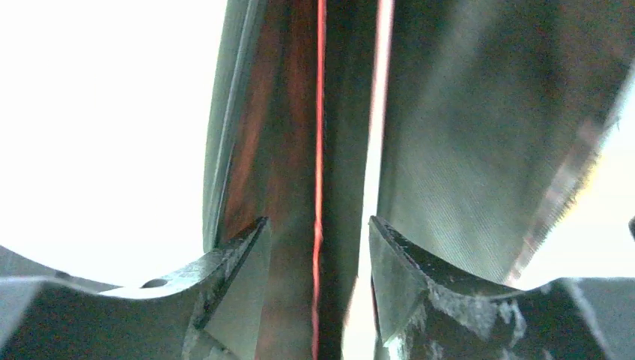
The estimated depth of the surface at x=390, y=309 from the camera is 4 inches.
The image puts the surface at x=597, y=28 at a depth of 5 inches.
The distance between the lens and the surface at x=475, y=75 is 7 inches.
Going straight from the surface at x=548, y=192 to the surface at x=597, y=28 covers 3 inches.
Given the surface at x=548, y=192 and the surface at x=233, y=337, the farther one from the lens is the surface at x=548, y=192.
